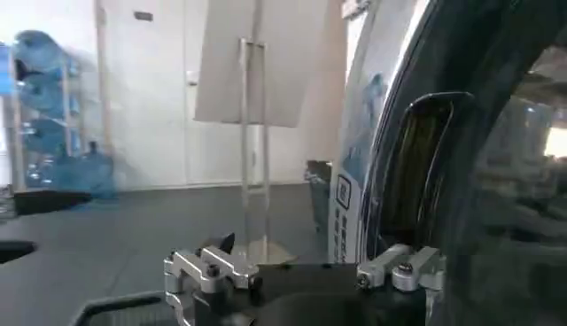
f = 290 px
Camera-to-pixel (x=179, y=176) range, in m?
3.15 m.
How far is pixel (x=199, y=25) from where the picture was taken, in m?
3.01 m.
Please report the distance between the lens and pixel (x=121, y=107). Use m.
2.98 m.
